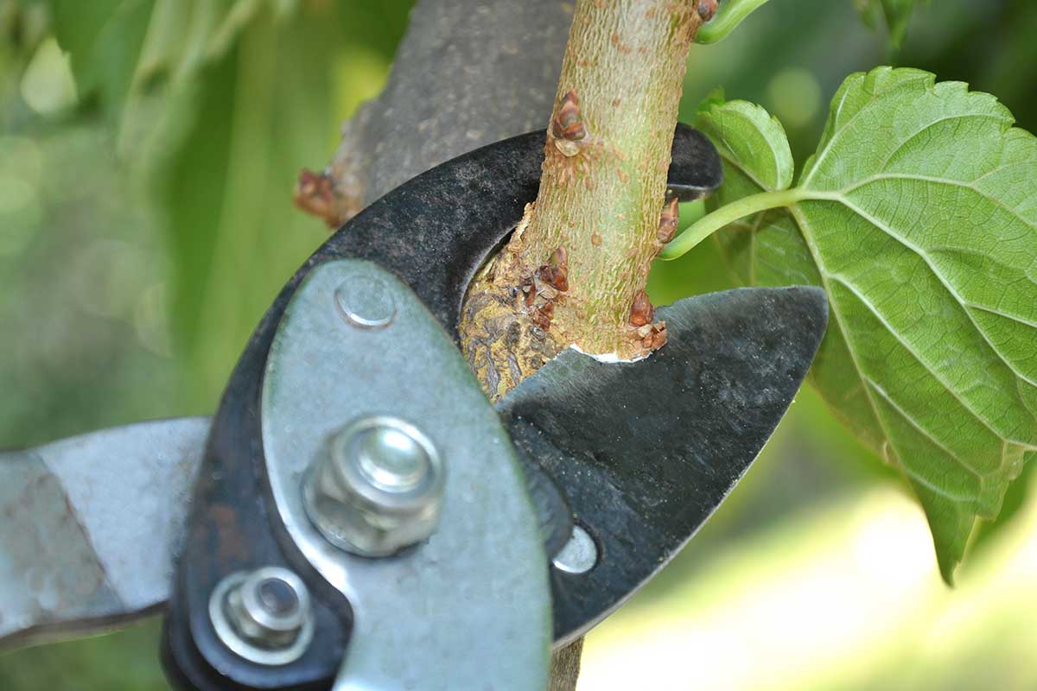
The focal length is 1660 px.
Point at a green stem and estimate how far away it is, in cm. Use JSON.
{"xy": [728, 218], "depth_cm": 21.7}
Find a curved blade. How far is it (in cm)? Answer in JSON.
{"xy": [663, 433], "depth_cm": 19.8}
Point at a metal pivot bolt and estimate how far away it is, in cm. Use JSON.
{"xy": [377, 487], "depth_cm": 16.7}
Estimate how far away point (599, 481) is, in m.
0.193
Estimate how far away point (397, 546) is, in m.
0.173
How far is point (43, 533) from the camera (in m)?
0.180
